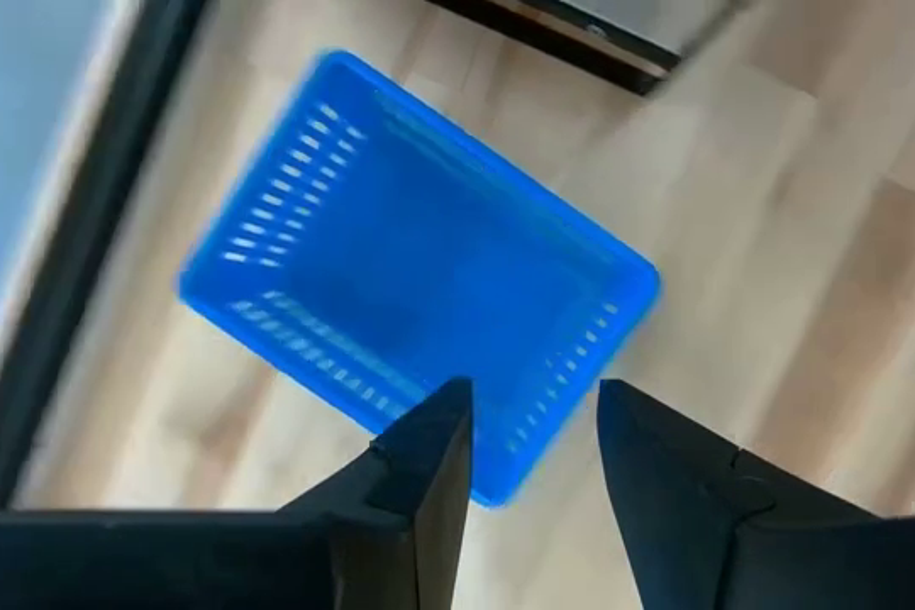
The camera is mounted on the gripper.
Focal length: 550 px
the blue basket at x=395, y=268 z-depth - 26.4 cm
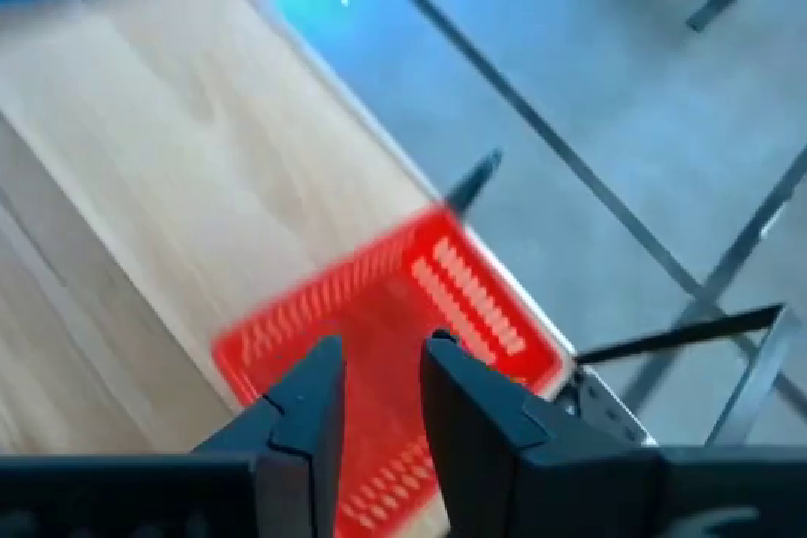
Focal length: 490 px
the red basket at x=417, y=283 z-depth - 32.4 cm
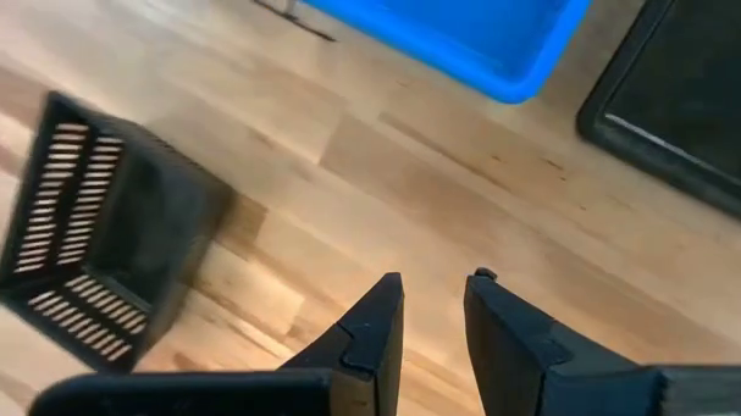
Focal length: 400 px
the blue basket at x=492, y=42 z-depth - 21.5 cm
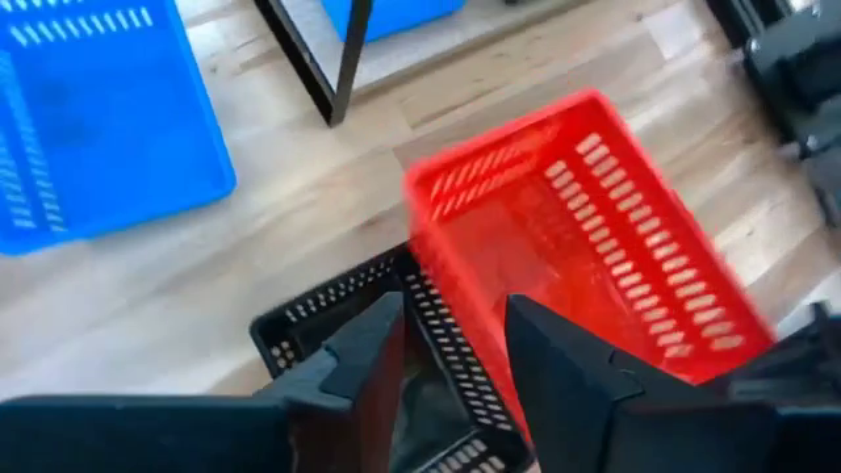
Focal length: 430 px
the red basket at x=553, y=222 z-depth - 33.3 cm
